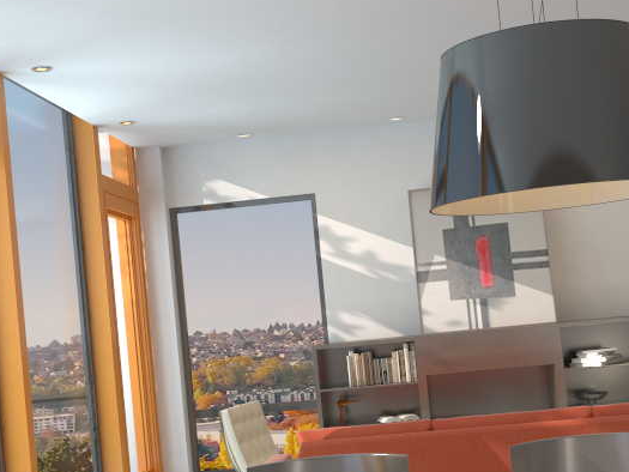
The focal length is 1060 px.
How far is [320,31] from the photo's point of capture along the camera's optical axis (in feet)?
21.7

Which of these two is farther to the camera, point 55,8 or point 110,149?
point 110,149

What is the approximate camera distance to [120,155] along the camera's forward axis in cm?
994

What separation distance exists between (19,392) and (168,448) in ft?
11.0

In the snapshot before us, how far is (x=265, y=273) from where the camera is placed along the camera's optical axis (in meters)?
10.1

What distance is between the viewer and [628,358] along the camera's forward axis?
9471 millimetres

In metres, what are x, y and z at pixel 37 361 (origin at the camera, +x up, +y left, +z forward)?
(-0.89, 1.96, 7.52)

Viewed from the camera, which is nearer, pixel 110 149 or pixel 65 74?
pixel 65 74

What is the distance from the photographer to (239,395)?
10.0 m

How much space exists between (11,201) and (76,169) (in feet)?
6.37

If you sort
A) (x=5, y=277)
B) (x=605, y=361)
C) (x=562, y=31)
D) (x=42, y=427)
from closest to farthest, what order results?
(x=562, y=31) → (x=5, y=277) → (x=42, y=427) → (x=605, y=361)

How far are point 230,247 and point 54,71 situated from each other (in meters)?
3.49

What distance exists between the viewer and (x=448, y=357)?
359 inches

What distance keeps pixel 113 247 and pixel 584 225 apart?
4.27m

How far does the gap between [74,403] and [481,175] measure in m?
6.53

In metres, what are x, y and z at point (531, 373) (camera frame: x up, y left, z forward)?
(-1.18, -1.86, 9.05)

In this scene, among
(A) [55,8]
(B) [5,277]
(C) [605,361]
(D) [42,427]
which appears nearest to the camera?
(A) [55,8]

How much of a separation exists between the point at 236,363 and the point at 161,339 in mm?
747

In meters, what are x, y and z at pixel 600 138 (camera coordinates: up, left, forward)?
(0.20, -0.58, 2.15)

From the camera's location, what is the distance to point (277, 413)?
9994mm

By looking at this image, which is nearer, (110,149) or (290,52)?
(290,52)

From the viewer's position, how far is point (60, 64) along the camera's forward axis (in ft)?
22.4

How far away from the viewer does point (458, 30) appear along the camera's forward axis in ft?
22.6
